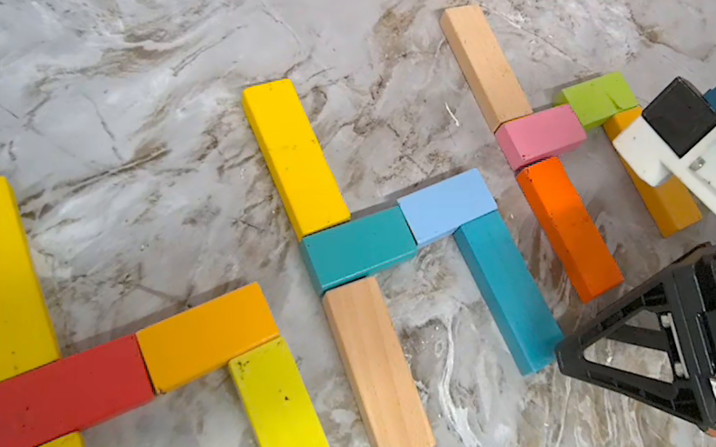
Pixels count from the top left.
The front-to-back separation from pixel x=58, y=11 back to pixel x=538, y=108 is 56mm.
Of the two, pixel x=100, y=272 and pixel x=436, y=123, the farther is pixel x=436, y=123.
Of pixel x=322, y=198 and pixel x=650, y=266, the lower depth value goes to pixel x=322, y=198.
Measured from the camera, pixel x=335, y=161 is 361mm away.
